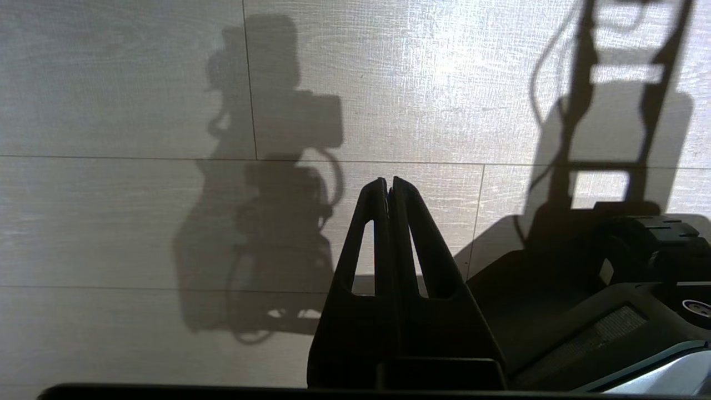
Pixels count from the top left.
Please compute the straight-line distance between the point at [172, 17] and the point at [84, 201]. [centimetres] 27.2 centimetres
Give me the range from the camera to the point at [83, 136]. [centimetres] 44.6 centimetres
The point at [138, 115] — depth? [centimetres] 43.4 centimetres
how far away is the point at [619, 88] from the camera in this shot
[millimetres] 411 millimetres
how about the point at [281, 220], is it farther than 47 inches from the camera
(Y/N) N
